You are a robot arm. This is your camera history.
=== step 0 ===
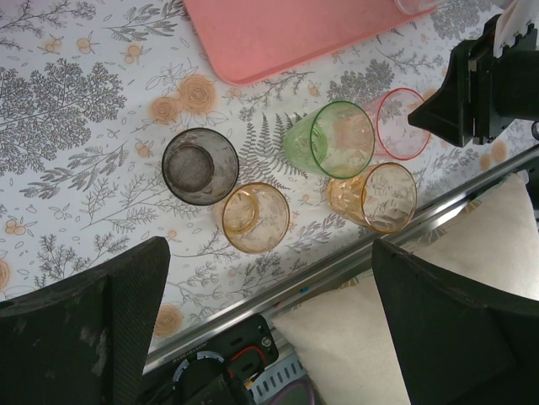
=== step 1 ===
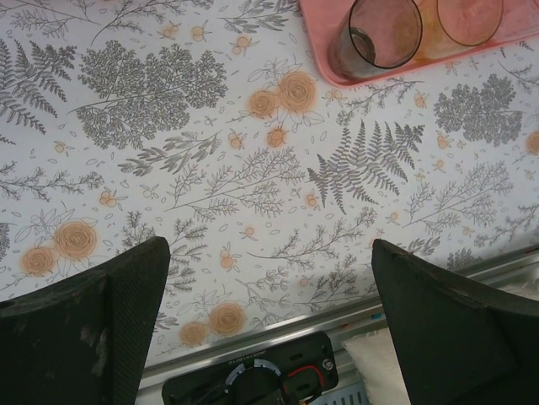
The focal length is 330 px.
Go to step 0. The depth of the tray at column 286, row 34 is 410 millimetres.
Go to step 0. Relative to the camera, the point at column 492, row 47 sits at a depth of 270 millimetres.
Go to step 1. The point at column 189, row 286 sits 362 millimetres from the camera.
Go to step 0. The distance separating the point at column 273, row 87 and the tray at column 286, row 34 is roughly 69 millimetres.
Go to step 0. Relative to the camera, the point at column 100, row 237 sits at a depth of 353 millimetres.
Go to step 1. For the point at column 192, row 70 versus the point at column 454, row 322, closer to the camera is the point at column 454, row 322.
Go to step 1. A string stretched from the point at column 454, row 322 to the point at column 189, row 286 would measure 312 millimetres.
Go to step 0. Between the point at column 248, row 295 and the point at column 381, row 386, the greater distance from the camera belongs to the point at column 248, row 295.
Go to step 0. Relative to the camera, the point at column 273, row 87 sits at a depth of 413 millimetres.
